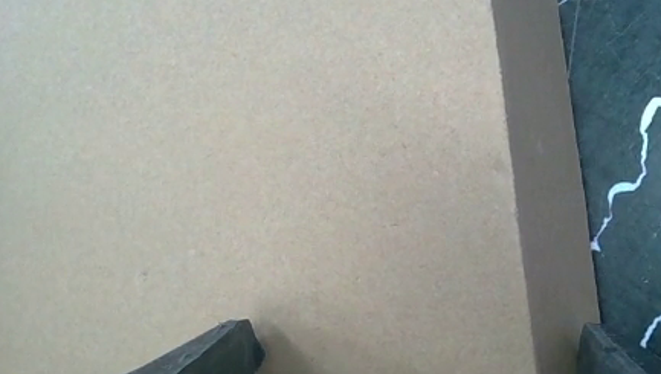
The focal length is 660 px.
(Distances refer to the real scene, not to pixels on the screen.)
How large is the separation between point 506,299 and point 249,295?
0.064 metres

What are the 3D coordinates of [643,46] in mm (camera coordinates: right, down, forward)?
(85, -39, 173)

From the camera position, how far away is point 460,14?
0.139m

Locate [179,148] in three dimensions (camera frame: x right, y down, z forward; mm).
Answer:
(-37, -9, 180)

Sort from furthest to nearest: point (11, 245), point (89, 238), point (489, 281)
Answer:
point (11, 245), point (89, 238), point (489, 281)

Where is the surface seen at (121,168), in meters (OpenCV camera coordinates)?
(-0.055, -0.004, 0.192)

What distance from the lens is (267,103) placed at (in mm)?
165

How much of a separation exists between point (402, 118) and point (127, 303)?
9.2 cm

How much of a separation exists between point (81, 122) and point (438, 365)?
0.417 feet

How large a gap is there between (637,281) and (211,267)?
0.110m

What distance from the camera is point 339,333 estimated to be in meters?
0.145

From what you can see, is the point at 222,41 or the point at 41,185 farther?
the point at 41,185

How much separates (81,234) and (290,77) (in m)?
0.080

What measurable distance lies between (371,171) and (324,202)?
0.014 metres

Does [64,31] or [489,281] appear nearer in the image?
[489,281]

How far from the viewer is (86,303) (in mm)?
194

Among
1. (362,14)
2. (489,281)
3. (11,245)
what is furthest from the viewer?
(11,245)

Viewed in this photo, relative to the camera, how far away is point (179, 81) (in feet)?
0.600

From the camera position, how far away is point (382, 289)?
0.141 m

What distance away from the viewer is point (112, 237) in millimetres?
191

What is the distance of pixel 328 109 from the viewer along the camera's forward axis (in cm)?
15.5

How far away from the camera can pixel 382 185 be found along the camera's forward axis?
14.4cm

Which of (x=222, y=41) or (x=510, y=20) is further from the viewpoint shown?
(x=222, y=41)
